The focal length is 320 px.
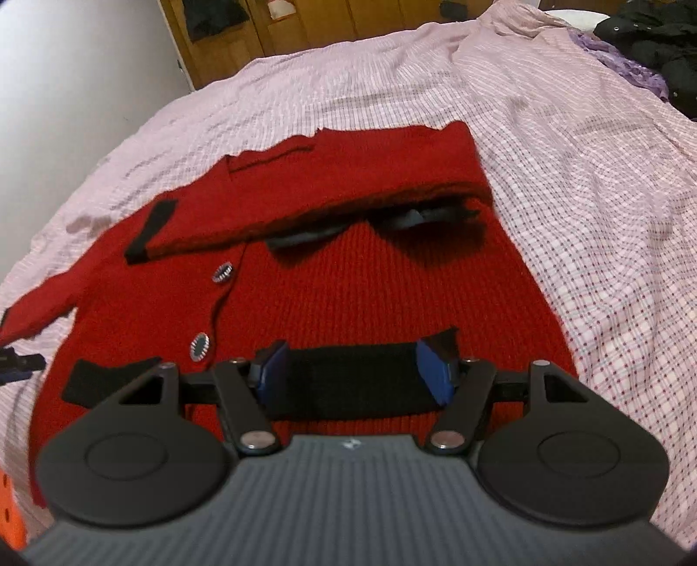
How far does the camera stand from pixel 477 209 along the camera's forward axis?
0.22 m

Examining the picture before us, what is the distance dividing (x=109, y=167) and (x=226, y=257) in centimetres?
78.0

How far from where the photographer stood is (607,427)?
4.9 cm

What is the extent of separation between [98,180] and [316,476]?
0.94m

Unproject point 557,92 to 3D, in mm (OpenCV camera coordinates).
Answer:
(284, -262, 336)

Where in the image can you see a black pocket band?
(348, 382)

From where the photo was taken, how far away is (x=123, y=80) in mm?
2037

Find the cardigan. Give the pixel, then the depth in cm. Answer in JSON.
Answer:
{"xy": [370, 296], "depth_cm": 20.2}

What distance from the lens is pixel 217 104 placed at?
751 millimetres

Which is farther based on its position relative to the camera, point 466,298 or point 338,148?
point 338,148

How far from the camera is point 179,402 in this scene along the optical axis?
0.07m

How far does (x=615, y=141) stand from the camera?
0.24 m

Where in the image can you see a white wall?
(65,87)

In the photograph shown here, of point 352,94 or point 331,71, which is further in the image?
point 331,71

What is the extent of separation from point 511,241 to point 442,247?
0.157 ft

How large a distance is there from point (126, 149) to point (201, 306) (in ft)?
2.99

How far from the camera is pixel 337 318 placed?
196 millimetres

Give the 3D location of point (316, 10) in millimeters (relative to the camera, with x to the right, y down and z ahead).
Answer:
(-375, -2461, 2209)

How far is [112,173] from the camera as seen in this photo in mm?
596

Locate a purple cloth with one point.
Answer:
(627, 69)

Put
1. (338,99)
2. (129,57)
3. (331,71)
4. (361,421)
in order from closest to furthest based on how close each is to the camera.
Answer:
(361,421), (338,99), (331,71), (129,57)
